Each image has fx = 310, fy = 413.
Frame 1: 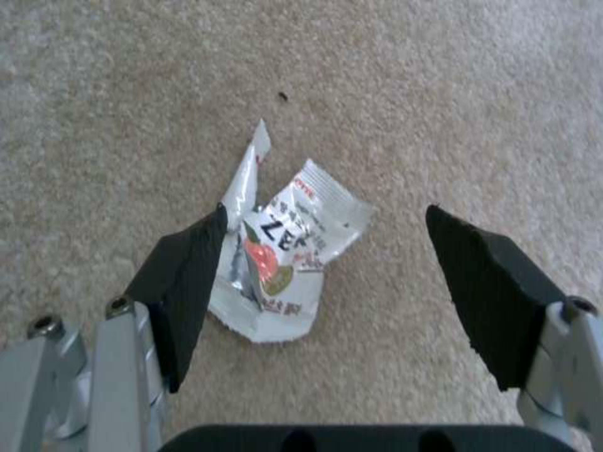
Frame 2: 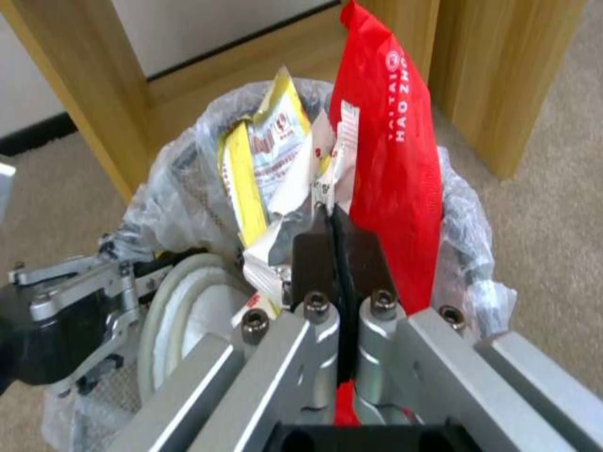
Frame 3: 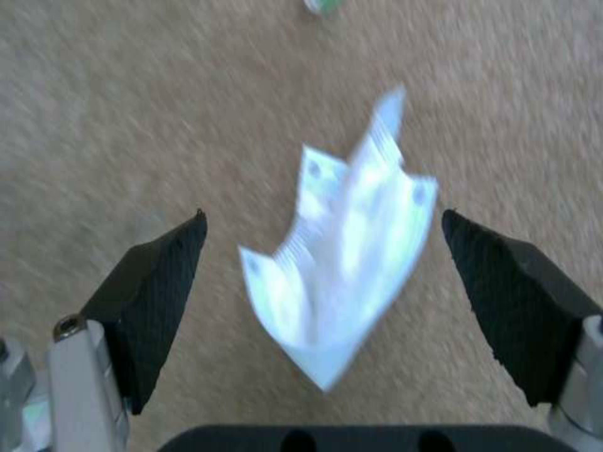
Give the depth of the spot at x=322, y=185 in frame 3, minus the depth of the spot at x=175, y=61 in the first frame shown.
0.040 meters

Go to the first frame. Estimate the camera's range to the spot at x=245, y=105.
roughly 0.191 meters

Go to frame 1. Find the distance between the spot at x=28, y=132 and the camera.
roughly 0.152 meters

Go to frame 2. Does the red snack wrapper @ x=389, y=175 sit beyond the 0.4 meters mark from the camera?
no

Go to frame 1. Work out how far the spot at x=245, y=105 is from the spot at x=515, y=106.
roughly 0.239 meters

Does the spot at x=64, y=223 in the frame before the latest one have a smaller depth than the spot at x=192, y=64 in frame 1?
no

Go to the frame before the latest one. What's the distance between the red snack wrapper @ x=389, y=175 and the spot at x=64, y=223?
roughly 0.802 meters

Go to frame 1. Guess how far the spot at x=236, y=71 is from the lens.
roughly 0.194 meters

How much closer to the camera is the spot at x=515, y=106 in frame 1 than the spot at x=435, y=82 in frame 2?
0.480 meters

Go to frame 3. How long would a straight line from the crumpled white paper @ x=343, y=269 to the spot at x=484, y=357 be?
roughly 0.100 meters

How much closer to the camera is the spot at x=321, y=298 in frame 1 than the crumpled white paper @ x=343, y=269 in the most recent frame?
0.031 meters

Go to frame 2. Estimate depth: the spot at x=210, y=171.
roughly 0.204 meters

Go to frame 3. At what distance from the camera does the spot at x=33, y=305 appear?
roughly 0.231 meters

